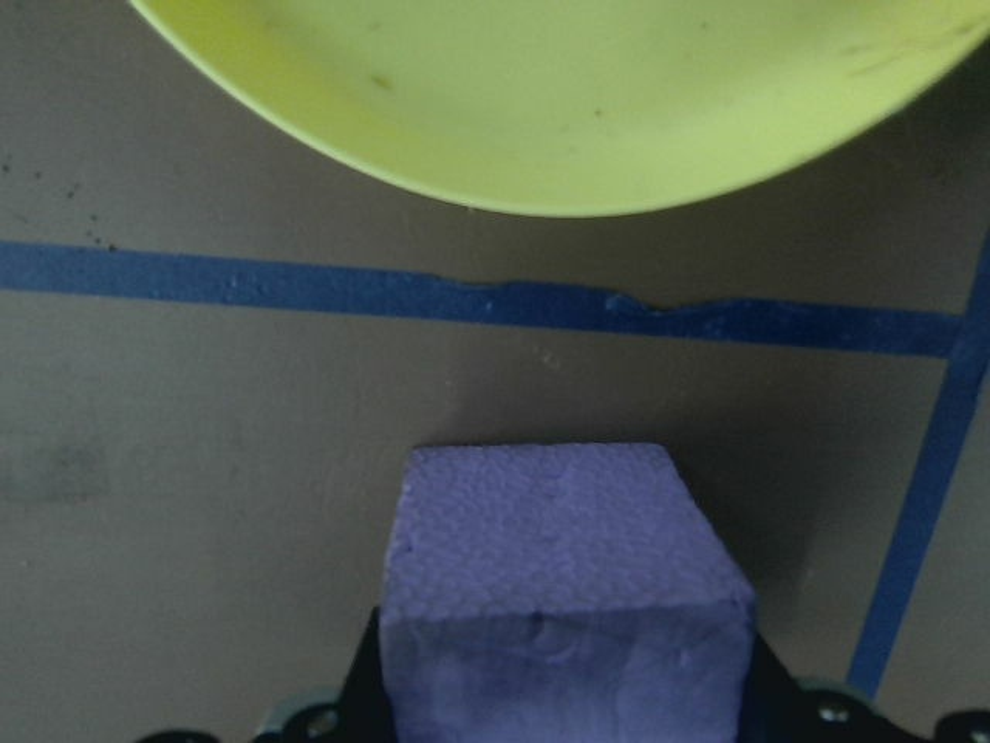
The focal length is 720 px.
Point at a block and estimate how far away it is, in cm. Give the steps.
Position in the image: (565, 595)
Edge pixels: (384, 592), (754, 592)
Span in the image = 754 - 384 = 370 px
Physical span ≈ 6.0 cm
Depth = focal length × physical span / span in the image = 720 × 6.0 / 370 = 11.7 cm
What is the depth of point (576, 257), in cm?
15.4
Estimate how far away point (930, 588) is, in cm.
18.7
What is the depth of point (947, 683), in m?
0.20
